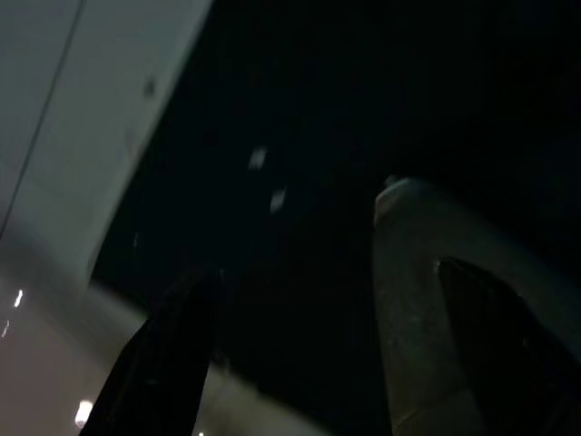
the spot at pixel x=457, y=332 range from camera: 9 cm
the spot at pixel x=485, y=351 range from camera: 8 cm
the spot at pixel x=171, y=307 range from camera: 8 cm
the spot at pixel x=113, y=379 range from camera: 7 cm
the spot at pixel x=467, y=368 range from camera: 9 cm
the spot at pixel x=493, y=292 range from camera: 8 cm
